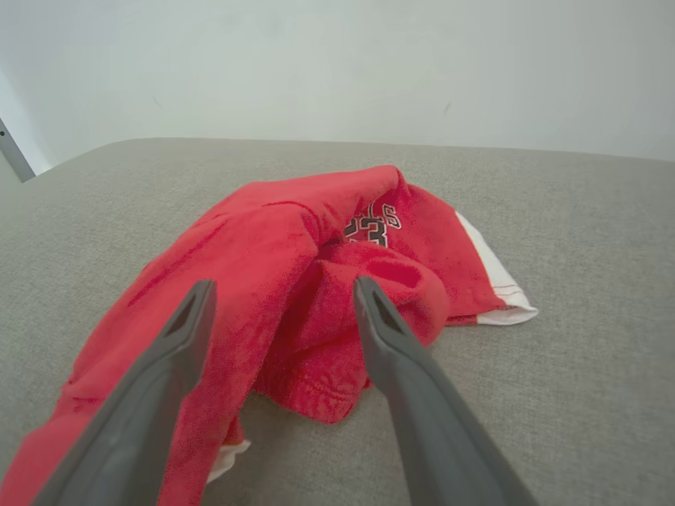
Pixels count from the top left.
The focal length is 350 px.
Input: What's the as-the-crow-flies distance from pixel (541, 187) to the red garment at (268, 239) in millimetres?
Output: 241 millimeters
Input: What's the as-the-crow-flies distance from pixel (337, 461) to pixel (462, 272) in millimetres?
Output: 120 millimeters
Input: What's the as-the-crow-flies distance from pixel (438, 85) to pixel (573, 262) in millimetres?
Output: 400 millimeters
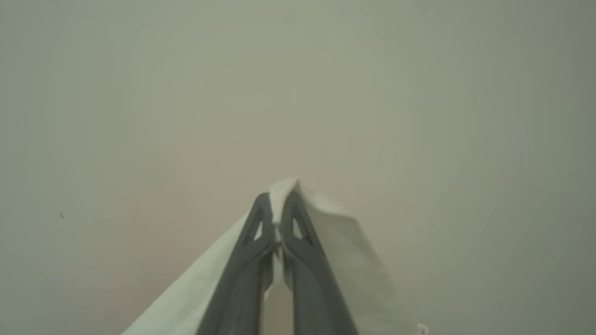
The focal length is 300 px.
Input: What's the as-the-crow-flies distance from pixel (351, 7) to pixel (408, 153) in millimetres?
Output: 139 millimeters
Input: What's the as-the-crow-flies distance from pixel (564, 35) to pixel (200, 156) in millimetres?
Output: 339 millimeters
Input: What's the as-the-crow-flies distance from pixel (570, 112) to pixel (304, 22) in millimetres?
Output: 238 millimeters
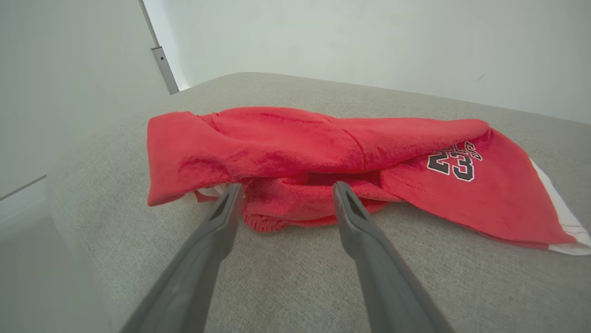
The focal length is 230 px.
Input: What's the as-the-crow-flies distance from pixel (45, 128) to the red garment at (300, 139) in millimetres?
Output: 1035 millimeters
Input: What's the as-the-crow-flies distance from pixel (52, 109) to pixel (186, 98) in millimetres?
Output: 666 millimeters
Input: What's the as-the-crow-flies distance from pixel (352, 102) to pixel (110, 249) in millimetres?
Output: 328 millimeters
